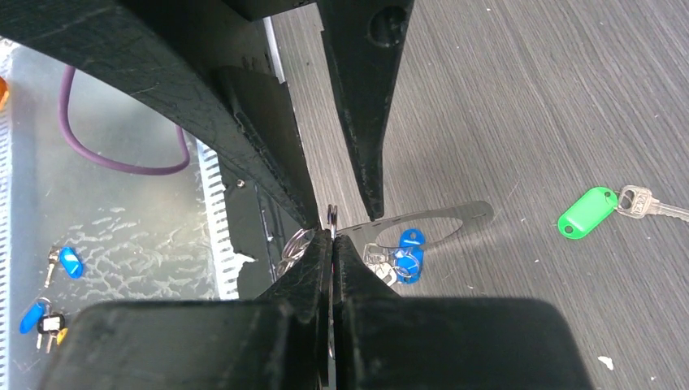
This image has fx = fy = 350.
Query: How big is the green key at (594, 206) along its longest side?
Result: Around 4.9 cm.
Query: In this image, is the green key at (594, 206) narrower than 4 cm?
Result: Yes.
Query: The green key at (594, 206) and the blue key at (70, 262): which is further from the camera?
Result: The blue key.
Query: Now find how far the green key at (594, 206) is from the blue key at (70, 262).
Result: Around 57.4 cm.
